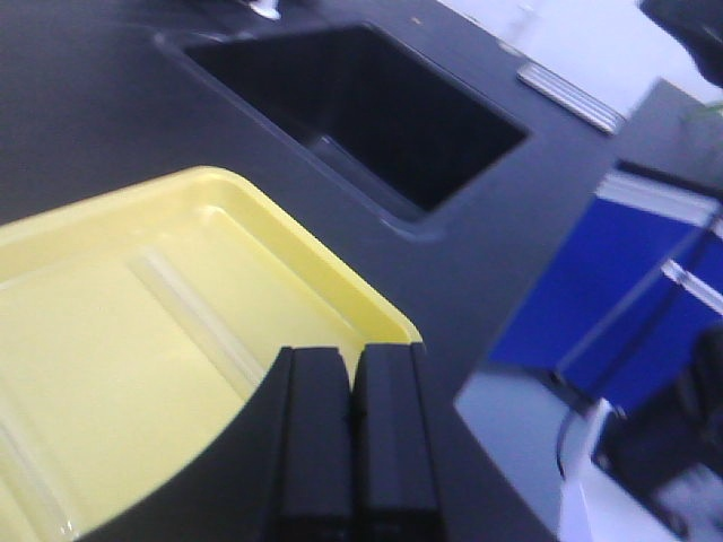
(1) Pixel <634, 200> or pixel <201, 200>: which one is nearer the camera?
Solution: Pixel <201, 200>
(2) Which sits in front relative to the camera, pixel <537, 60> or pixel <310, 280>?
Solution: Pixel <310, 280>
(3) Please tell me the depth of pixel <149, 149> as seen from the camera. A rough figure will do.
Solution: 550 millimetres
